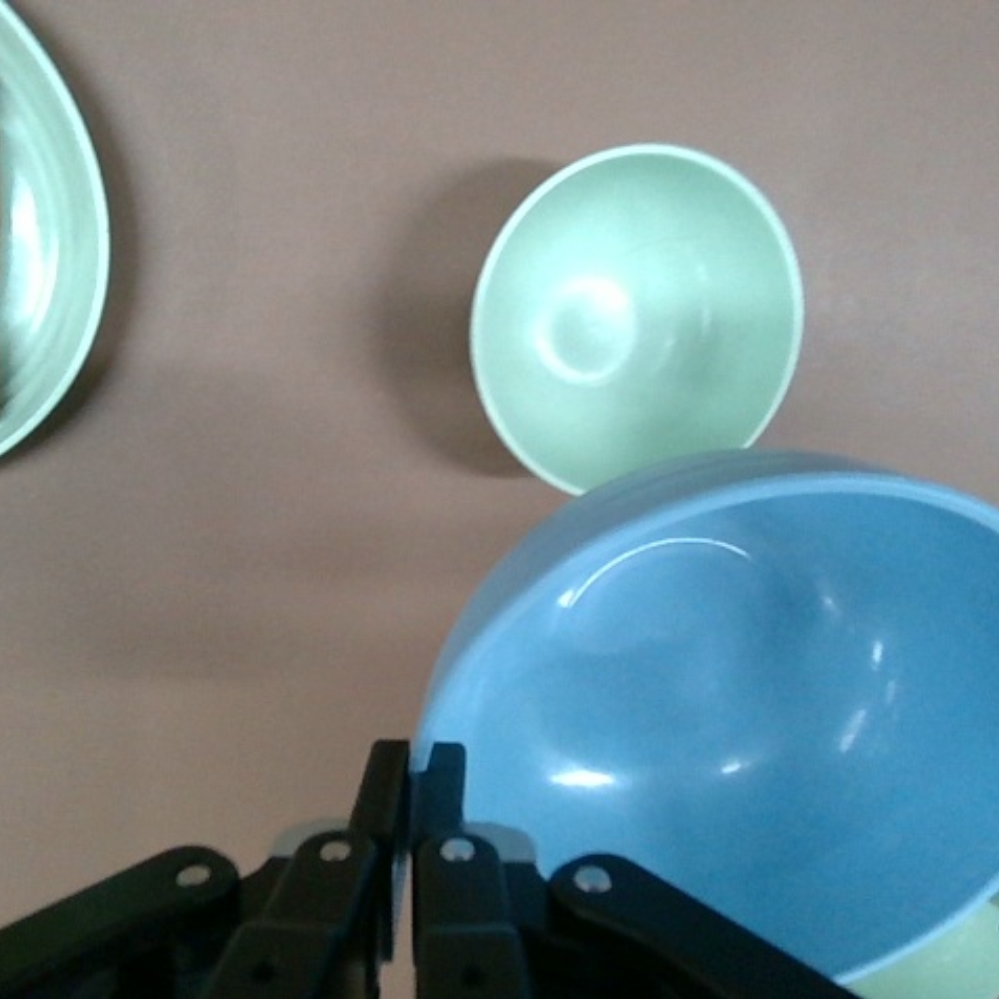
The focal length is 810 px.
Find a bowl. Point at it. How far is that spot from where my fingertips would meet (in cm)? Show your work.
Where the fingertips would meet: at (416, 818), depth ≈ 16.4 cm
Bowl: at (639, 308), depth ≈ 35.4 cm
Forward = object depth - fingertip depth = 35.4 - 16.4 = 19.0 cm
Right of the fingertips ≈ 8.6 cm
Down from the fingertips ≈ -15.1 cm
Straight-line distance = √(forward² + right² + down²) = √(19.0² + 8.6² + (-15.1)²) = 25.7 cm
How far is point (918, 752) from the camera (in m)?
0.184
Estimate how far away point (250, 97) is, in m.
0.310
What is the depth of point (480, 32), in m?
0.321
